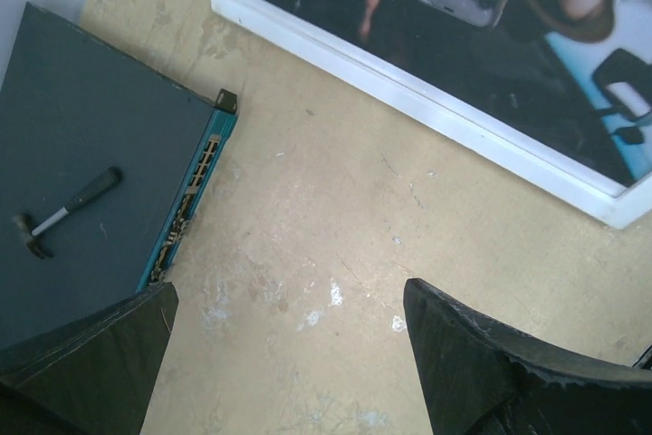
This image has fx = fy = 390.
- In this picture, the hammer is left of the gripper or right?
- I'd say left.
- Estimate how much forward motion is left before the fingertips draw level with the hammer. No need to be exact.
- About 24 cm, forward only.
